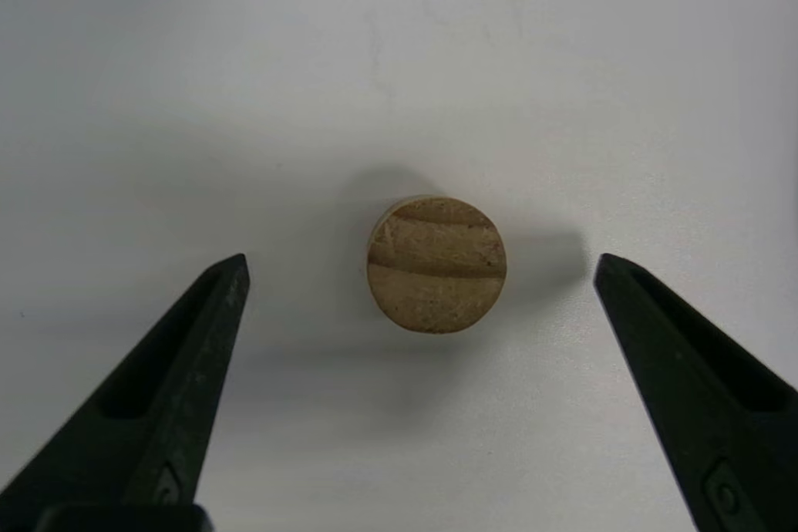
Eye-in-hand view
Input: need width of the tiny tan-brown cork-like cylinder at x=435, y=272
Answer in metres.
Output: 0.032 m
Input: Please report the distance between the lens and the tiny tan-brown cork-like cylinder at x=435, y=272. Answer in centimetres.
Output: 11.6 cm
